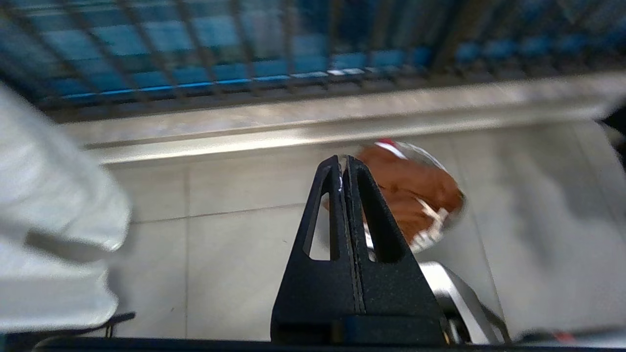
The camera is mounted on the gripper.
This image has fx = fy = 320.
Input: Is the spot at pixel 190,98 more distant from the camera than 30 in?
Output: Yes.
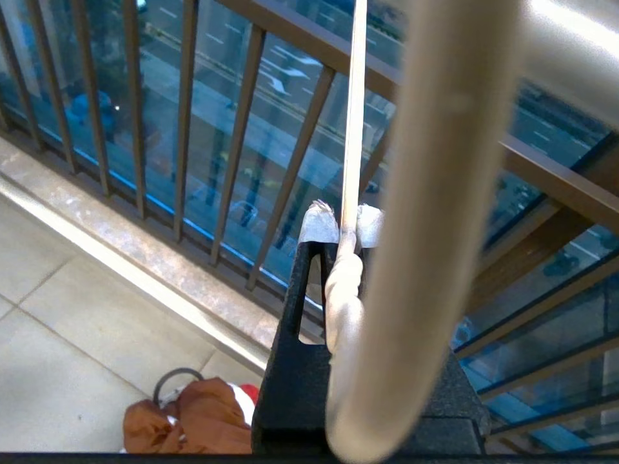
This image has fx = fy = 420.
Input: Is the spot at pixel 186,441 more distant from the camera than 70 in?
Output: No.
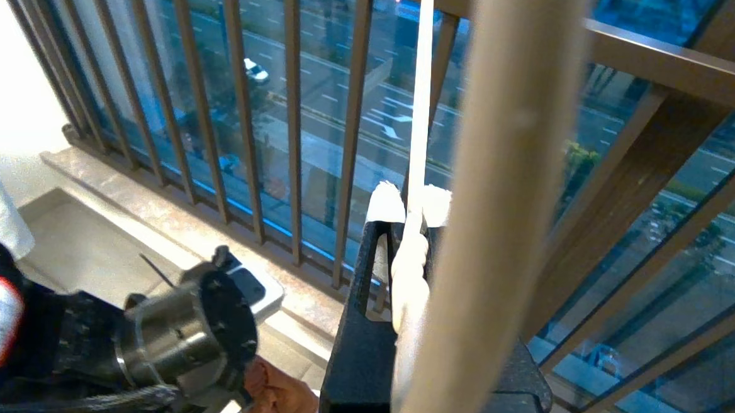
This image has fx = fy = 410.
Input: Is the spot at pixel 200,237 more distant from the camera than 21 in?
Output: Yes.
